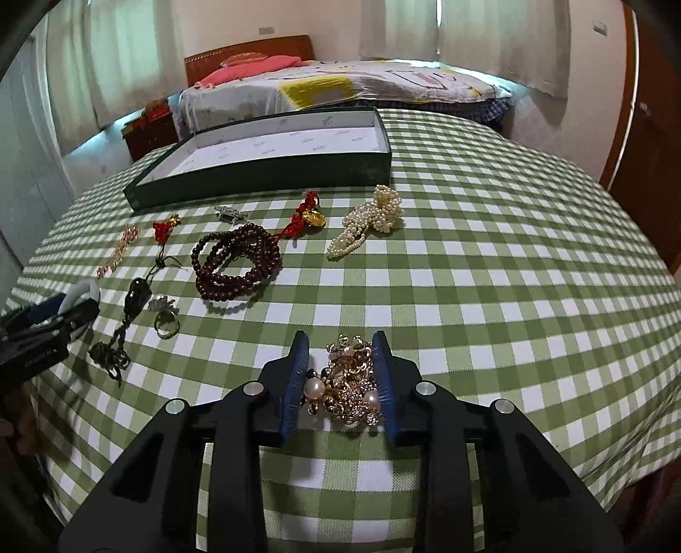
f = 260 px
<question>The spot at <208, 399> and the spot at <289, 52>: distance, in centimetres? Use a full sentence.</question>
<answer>Between the spot at <208, 399> and the spot at <289, 52>, the distance is 304.5 cm.</answer>
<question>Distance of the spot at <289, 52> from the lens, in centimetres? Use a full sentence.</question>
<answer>The spot at <289, 52> has a depth from the camera of 195.7 cm.</answer>
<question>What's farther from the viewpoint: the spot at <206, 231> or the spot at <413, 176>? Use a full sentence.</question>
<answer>Given the spot at <206, 231> and the spot at <413, 176>, the farther one from the lens is the spot at <413, 176>.</answer>
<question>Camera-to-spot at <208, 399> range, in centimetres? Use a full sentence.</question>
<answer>The distance between the camera and the spot at <208, 399> comes out to 11.4 cm.</answer>
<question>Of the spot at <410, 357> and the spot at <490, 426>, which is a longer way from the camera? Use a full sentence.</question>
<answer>Of the spot at <410, 357> and the spot at <490, 426>, the one sitting further away is the spot at <410, 357>.</answer>
